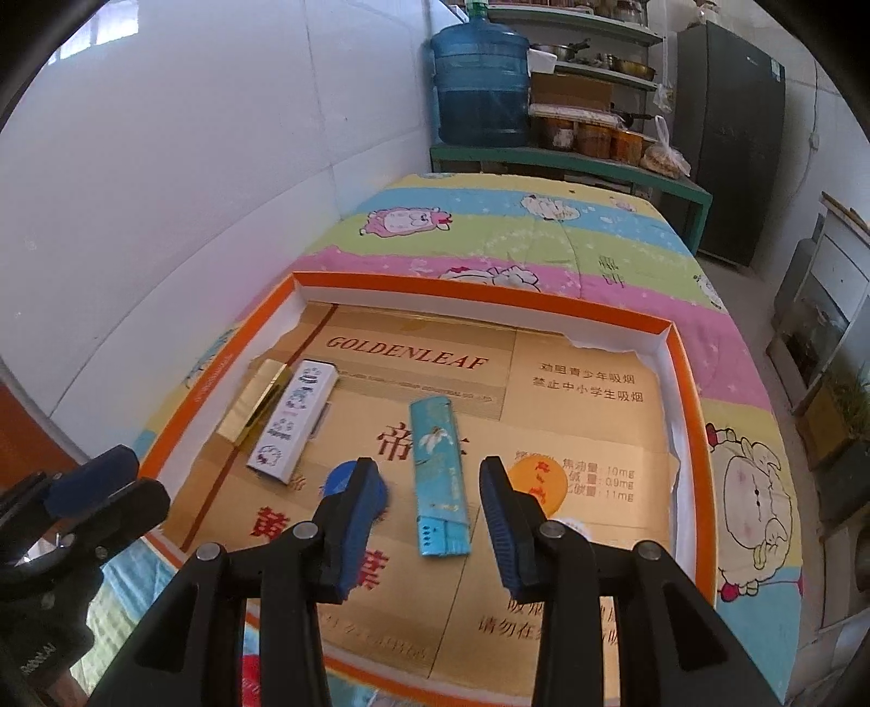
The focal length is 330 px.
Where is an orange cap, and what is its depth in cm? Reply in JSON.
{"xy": [536, 483], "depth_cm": 14.3}
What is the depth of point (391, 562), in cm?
13.7
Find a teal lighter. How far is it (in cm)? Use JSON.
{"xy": [439, 479], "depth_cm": 15.0}
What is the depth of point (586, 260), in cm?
30.5
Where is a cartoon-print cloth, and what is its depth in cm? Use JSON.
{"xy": [544, 255], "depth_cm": 31.3}
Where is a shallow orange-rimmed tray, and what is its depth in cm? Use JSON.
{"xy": [686, 380], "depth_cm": 15.8}
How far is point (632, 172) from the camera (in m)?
0.635
